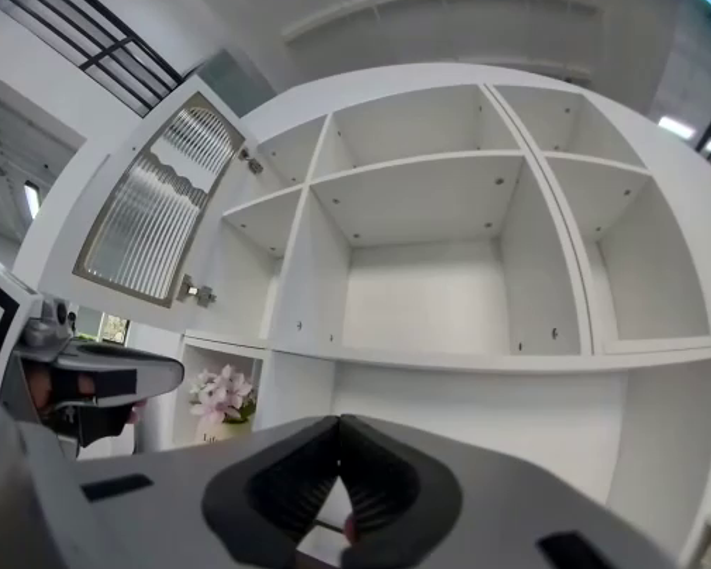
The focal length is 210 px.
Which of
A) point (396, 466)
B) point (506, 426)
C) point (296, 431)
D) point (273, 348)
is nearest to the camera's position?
point (396, 466)

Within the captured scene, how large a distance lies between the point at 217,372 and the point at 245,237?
0.383 m

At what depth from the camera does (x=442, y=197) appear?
394 mm

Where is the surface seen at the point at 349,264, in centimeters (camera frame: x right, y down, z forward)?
(-1.5, -5.6, 57.9)

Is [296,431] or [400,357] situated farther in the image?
[400,357]

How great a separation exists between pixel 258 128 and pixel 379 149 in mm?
1448

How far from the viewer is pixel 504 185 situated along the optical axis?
33.2 cm

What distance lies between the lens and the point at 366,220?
0.483 metres

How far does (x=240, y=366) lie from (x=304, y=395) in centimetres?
25.6

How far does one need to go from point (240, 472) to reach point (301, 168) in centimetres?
83.3

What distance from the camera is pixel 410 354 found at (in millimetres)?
220

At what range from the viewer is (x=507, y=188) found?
0.336 meters

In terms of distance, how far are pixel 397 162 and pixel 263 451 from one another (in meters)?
0.404

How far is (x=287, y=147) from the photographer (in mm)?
627

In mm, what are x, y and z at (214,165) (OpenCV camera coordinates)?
(-366, -327, 468)

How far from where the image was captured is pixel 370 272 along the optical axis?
555mm

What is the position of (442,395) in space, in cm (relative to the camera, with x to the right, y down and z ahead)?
(18.0, 21.9, 38.1)

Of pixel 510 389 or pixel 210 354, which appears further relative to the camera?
pixel 210 354

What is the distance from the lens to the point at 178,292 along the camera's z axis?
0.377 m

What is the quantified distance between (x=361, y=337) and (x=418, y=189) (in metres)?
0.341

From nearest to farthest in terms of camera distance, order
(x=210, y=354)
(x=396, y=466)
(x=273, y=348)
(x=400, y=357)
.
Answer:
(x=396, y=466) → (x=400, y=357) → (x=273, y=348) → (x=210, y=354)

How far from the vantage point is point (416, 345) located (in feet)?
1.460

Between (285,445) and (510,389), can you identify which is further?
(510,389)
